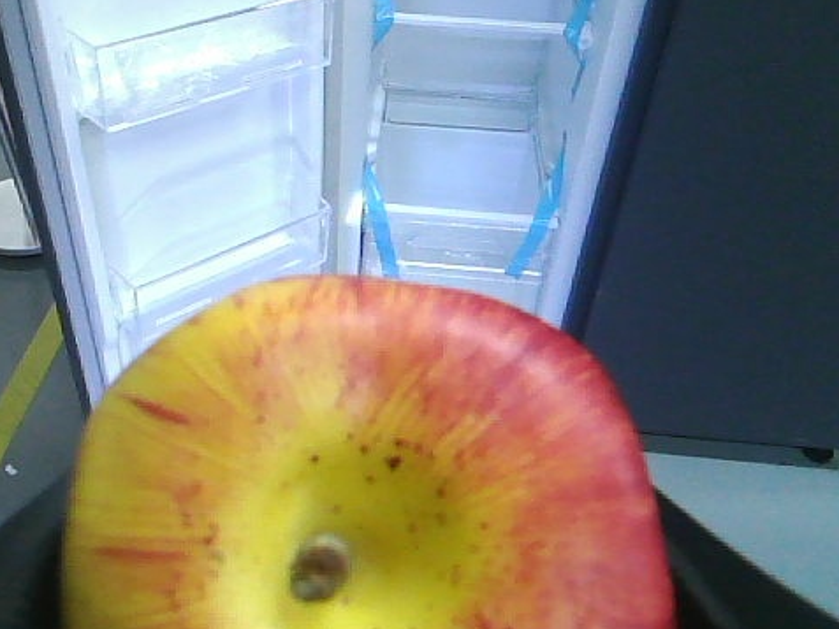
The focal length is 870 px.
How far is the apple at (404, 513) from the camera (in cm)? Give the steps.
Physical span ~ 6.0 cm
Edges: (69, 513), (656, 513)
Apparent span = 656 - 69 = 587 px
Depth = focal length * physical span / apparent span = 870 * 6.0 / 587 = 8.9 cm
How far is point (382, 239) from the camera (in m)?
1.35
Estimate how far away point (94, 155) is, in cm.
90.0
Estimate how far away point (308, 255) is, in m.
1.16
